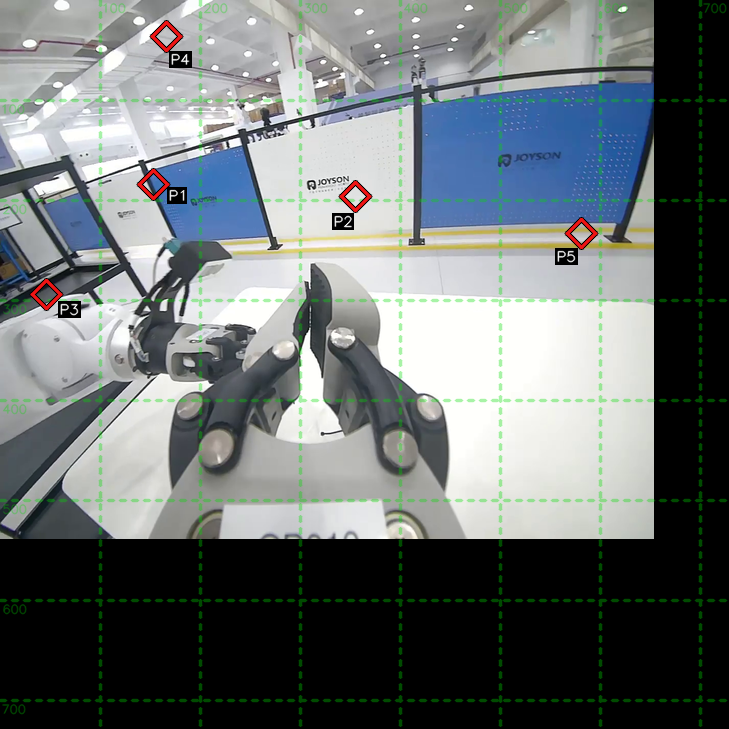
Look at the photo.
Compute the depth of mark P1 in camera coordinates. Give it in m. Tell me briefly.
Depth: 2.33 m.
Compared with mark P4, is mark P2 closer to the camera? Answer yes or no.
Yes.
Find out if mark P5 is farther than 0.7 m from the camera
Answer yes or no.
Yes.
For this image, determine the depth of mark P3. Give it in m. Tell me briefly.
0.72 m from the camera.
